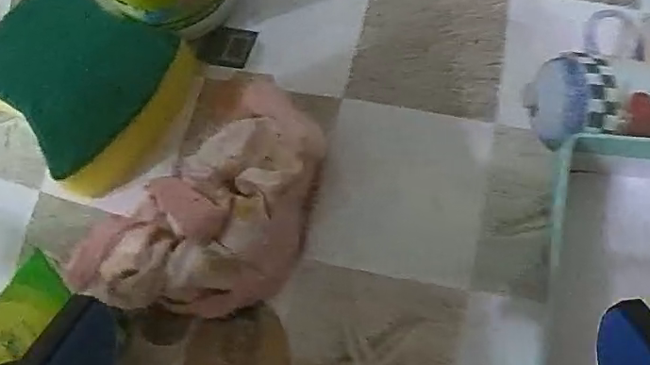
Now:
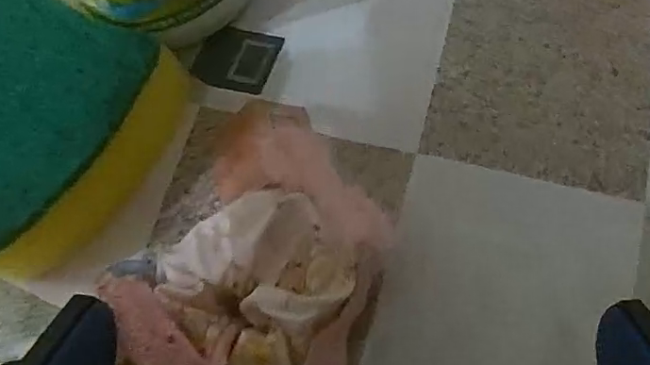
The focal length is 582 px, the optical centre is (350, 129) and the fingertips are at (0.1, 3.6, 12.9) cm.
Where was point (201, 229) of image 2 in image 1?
[210, 141]
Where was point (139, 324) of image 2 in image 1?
[173, 199]
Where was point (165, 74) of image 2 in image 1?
[183, 58]
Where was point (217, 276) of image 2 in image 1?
[221, 164]
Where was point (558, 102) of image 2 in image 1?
[436, 62]
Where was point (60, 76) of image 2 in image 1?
[112, 60]
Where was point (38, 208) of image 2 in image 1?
[104, 141]
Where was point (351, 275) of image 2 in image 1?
[301, 160]
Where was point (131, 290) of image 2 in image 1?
[166, 183]
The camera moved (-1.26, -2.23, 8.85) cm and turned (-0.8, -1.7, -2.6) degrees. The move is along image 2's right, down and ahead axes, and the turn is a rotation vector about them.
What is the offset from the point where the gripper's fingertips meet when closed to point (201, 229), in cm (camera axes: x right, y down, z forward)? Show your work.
In image 1: (210, 141)
Lens distortion: small
Without the rotation = (210, 141) rotated by (0.8, 1.7, 2.6) degrees = (228, 127)
Shift in y = 127 - 229 = -102 px
Pixels from centre = 127 - 129 = -2 px
Depth = (focal length · move down - pixels from centre · move ahead) / shift = (582 · (-2.23) - (-2) · 8.85) / (-102) = (-1297.86 - (-17.7)) / (-102) = -1280.16 / (-102) = 12.6 cm
Right of the camera = (x - centre x) · depth / focal length = (201 - 350) · 12.6 / 582 = -3.2 cm
Down from the camera = (y - centre y) · depth / focal length = (229 - 129) · 12.6 / 582 = 2.2 cm
Offset = (right, down, depth) - fingertips = (-3.2, 2.2, 12.6) - (0.1, 3.6, 12.9) = (-3.3, -1.4, -0.3) cm
Is that point where the fingertips would close? maybe
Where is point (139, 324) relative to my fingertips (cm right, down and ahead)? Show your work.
In image 1: (173, 199)
Lens distortion: too large to triangulate
Depth ≈ 11.0 cm
Right of the camera ≈ -4.4 cm
Down from the camera ≈ 4.0 cm
Offset = (right, down, depth) - fingertips = (-4.4, 4.0, 11.0) - (0.1, 3.6, 12.9) = (-4.5, 0.4, -1.9) cm
Is that point where the fingertips would close? maybe
